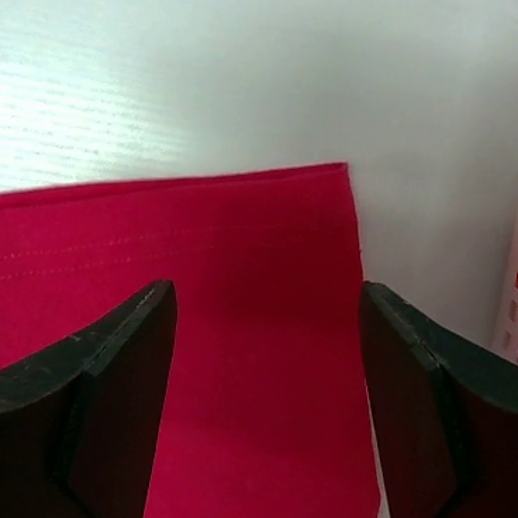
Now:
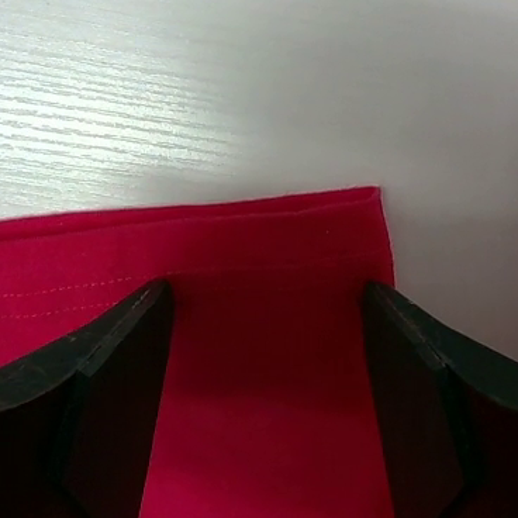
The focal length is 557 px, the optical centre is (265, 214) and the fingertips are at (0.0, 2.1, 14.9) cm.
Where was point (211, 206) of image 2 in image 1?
[209, 177]
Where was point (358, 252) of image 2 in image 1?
[330, 216]
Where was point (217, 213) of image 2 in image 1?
[213, 182]
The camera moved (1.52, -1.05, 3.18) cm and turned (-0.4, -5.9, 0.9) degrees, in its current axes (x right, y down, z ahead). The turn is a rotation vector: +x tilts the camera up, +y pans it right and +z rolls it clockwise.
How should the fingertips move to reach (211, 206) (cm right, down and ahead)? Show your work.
Match in image 1: (209, 177)
Lens distortion: small
Without the rotation = (209, 177) rotated by (0.4, 5.9, -0.9) degrees = (266, 174)
Parallax in x = 266 - 211 = 55 px
Pixels from centre = 266 - 265 = 1 px
Depth = (focal length · move right - pixels from centre · move ahead) / parallax = (557 · 1.52 - 1 · 3.18) / 55 = (846.64 - 3.18) / 55 = 843.46 / 55 = 15.3 cm
Right of the camera = (x - centre x) · depth / focal length = (211 - 265) · 15.3 / 557 = -1.5 cm
Down from the camera = (y - centre y) · depth / focal length = (206 - 214) · 15.3 / 557 = -0.2 cm
From the fingertips = (right, down, depth) - fingertips = (-1.5, -0.2, 15.3) - (0.0, 2.1, 14.9) = (-1.5, -2.3, 0.4) cm
Between the fingers? no
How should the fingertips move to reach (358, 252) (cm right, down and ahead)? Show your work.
Match in image 1: (330, 216)
Lens distortion: small
Without the rotation = (330, 216) rotated by (0.4, 5.9, -0.9) degrees = (389, 211)
Parallax in y = 211 - 252 = -41 px
Pixels from centre = 211 - 214 = -3 px
Depth = (focal length · move down - pixels from centre · move ahead) / parallax = (557 · (-1.05) - (-3) · 3.18) / (-41) = (-584.85 - (-9.54)) / (-41) = -575.31 / (-41) = 14.0 cm
Right of the camera = (x - centre x) · depth / focal length = (358 - 265) · 14.0 / 557 = 2.3 cm
Down from the camera = (y - centre y) · depth / focal length = (252 - 214) · 14.0 / 557 = 1.0 cm
From the fingertips = (right, down, depth) - fingertips = (2.3, 1.0, 14.0) - (0.0, 2.1, 14.9) = (2.3, -1.1, -0.9) cm
Between the fingers? maybe
